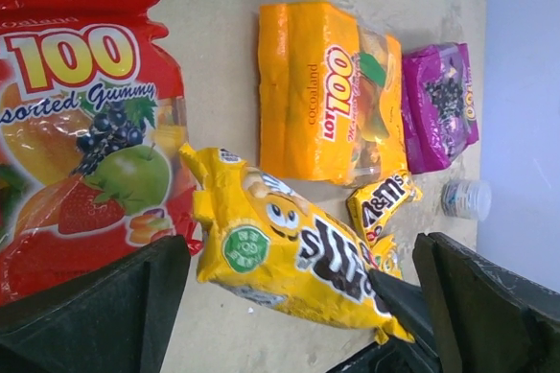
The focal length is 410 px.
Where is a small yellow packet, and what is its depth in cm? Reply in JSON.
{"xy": [374, 201], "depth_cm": 44.4}
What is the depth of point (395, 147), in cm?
39.4
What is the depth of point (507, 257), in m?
0.74
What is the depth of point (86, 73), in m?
0.17
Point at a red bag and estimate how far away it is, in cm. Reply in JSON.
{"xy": [49, 86], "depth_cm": 15.4}
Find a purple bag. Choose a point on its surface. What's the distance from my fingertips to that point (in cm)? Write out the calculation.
Where the fingertips would meet: at (303, 242), depth: about 14.8 cm
Purple bag: at (439, 118), depth: about 49.9 cm
Ahead = object depth - fingertip depth = 49.9 - 14.8 = 35.1 cm
Right of the fingertips: about 14.6 cm
Down from the fingertips: about -9.1 cm
Total distance = sqrt(ahead^2 + right^2 + down^2) = sqrt(35.1^2 + 14.6^2 + (-9.1)^2) = 39.1 cm
